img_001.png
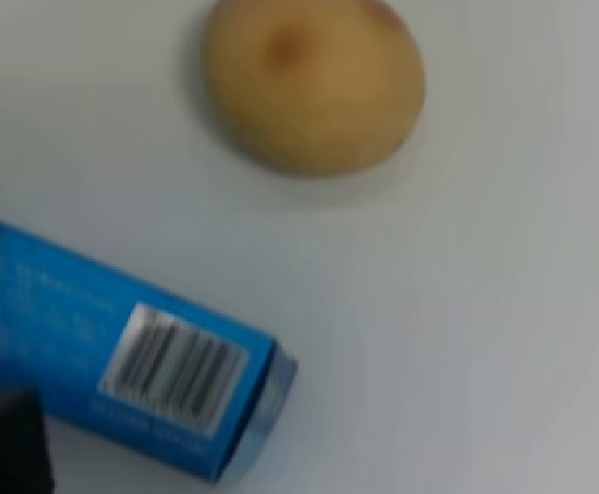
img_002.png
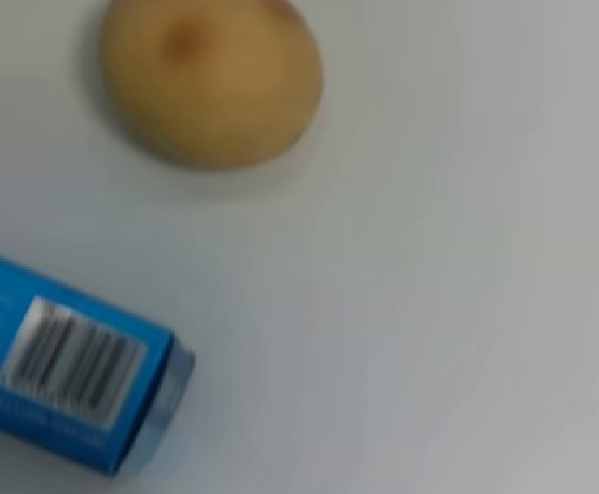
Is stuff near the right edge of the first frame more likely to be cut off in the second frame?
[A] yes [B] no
[B]
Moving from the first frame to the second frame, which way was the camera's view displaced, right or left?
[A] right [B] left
[A]
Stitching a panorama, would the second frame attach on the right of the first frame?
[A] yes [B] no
[A]
